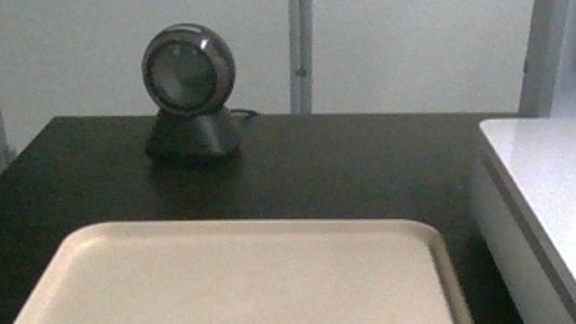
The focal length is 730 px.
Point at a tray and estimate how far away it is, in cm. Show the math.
Pixel: (308, 310)
Opposite edges: (20, 314), (465, 309)
Size in the image = √((465 − 20)² + (314 − 309)²) = 445 px
True size ≈ 30.3 cm
Distance from the camera = focal length × true size / size in the image = 730 × 30.3 / 445 = 49.7 cm
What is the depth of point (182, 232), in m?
0.608
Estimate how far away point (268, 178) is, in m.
0.715
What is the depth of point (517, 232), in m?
0.477
